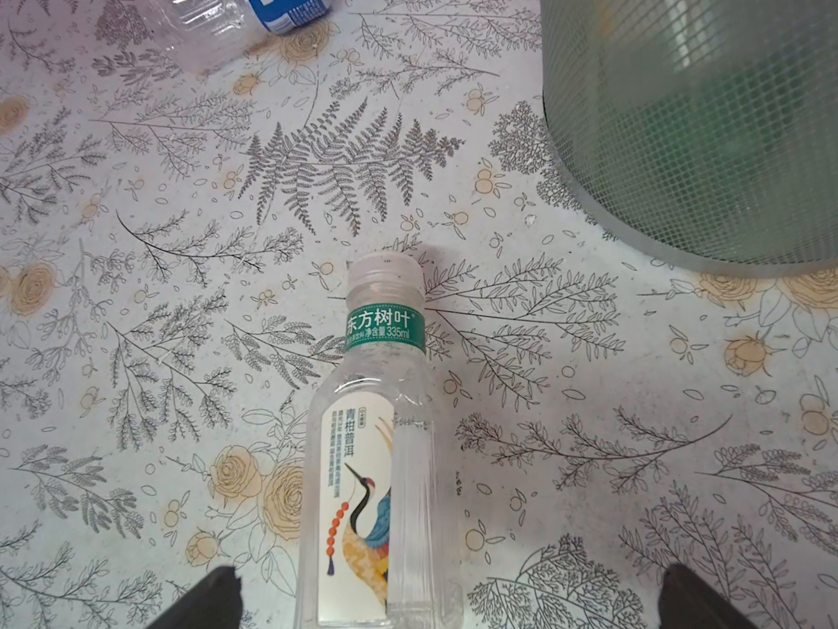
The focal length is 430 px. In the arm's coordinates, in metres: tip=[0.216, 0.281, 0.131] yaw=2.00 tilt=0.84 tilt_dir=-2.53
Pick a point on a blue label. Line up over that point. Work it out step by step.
Blue label: pixel (297, 8)
Going straight down, the gripper lands at: (496, 551)
Gap right in the image ≈ -0.126 m
Gap up in the image ≈ 0.336 m
Image right, in the arm's axes = (cos(yaw), sin(yaw)) = (cos(2.00), sin(2.00)) = (-0.416, 0.909)
Image up, in the arm's axes = (-sin(yaw), cos(yaw)) = (-0.909, -0.416)
Move = gap right × image right + gap up × image up = -0.126 × (-0.416, 0.909) + 0.336 × (-0.909, -0.416) = (-0.253, -0.254) m
New position = tip + move = (0.216, 0.281) + (-0.253, -0.254) = (-0.037, 0.027) m
Length of the move = √((-0.253)² + (-0.254)²) = 0.359 m
Lined up already (within 0.02 m)? 0.359 ≥ 0.02, so no
